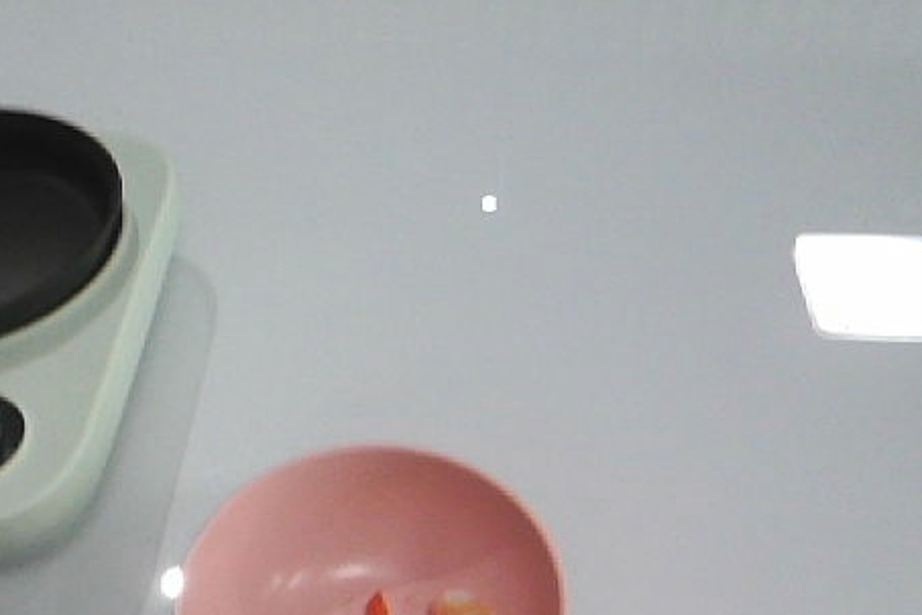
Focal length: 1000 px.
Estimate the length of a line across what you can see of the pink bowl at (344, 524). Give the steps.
Actual size ≈ 13.3 cm
Edge pixels: (176, 611), (549, 545)
Size in the image = sqrt((549 - 176)^2 + (611 - 545)^2) = 379 px
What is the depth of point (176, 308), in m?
0.53
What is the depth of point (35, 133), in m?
0.50
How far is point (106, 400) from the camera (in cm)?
41.1
